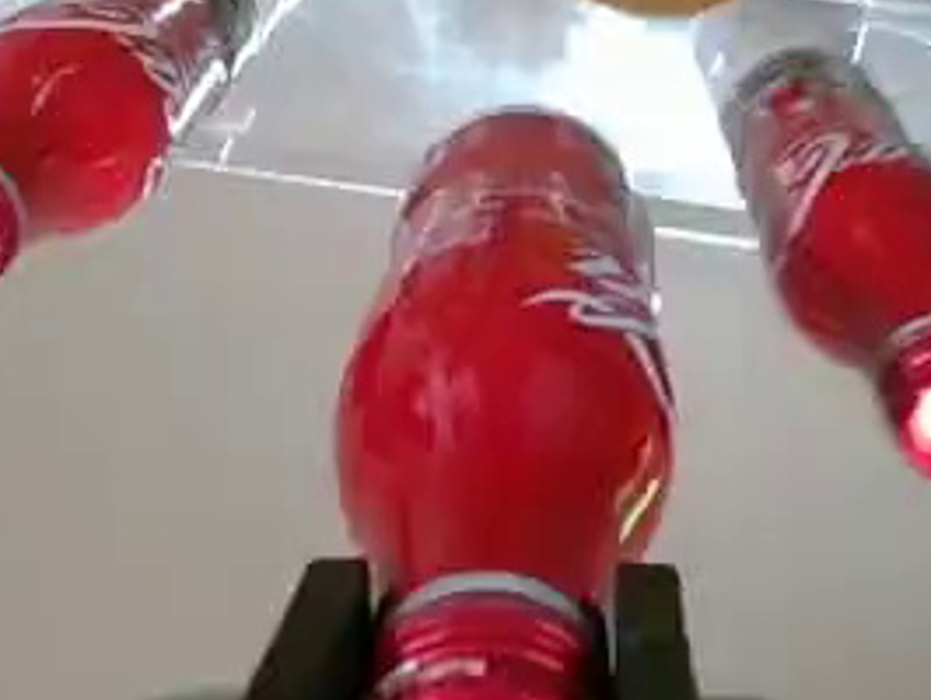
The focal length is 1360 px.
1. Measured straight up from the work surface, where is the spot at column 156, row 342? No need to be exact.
0 cm
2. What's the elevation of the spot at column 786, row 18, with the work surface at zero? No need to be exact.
15 cm
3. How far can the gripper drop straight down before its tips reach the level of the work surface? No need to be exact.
43 cm
